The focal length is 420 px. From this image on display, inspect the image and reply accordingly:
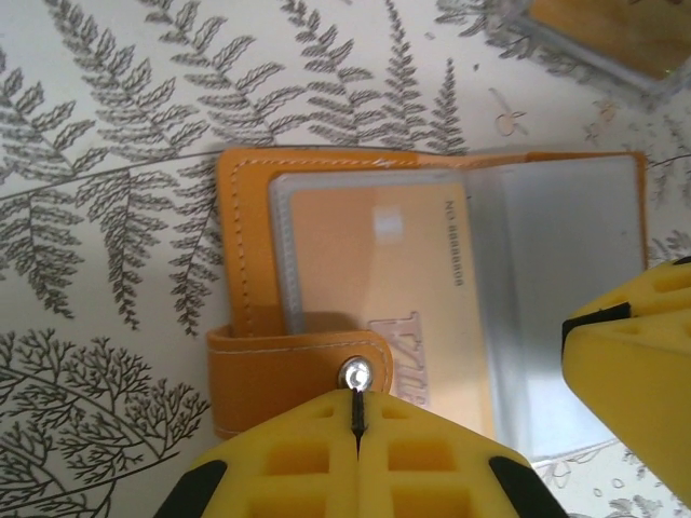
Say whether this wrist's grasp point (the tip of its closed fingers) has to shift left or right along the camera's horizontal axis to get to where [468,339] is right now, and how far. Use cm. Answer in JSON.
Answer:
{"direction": "right", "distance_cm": 3.3}

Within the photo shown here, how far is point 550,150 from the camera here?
16.0 cm

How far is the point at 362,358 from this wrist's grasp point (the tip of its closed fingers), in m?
0.012

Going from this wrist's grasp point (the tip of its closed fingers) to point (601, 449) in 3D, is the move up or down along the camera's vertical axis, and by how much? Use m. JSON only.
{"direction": "down", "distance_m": 0.041}

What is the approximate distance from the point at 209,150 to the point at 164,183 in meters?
0.014

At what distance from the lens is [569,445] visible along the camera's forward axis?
0.137m

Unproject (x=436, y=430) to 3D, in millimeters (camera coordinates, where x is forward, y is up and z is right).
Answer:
(72, -29, 15)

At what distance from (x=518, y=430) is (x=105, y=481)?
112 mm

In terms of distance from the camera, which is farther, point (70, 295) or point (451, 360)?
point (451, 360)

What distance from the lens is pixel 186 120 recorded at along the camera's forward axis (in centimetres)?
10.0

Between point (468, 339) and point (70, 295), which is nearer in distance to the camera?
point (70, 295)

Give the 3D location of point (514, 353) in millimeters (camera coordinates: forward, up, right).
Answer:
(130, -29, 51)

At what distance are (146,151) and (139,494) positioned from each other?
0.252 feet

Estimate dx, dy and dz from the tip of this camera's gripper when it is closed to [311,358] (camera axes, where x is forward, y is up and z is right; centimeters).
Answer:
(0.0, 1.2, -1.0)

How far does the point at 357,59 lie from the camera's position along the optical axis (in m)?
0.123

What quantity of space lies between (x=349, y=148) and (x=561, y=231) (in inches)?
3.03

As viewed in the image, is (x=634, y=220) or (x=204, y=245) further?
(x=634, y=220)

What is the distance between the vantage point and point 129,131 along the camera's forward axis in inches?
3.72

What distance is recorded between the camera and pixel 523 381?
0.130 m

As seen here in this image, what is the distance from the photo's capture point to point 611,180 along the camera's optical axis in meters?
0.144

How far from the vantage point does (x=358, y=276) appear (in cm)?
10.8

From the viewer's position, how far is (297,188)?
0.339 feet

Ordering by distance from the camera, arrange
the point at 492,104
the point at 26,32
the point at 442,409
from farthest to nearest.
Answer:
the point at 492,104, the point at 442,409, the point at 26,32

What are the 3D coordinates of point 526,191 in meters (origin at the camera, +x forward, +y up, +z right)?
(0.134, 0.022, 0.057)

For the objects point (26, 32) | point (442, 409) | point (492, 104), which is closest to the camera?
point (26, 32)

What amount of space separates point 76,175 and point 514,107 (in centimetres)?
14.0
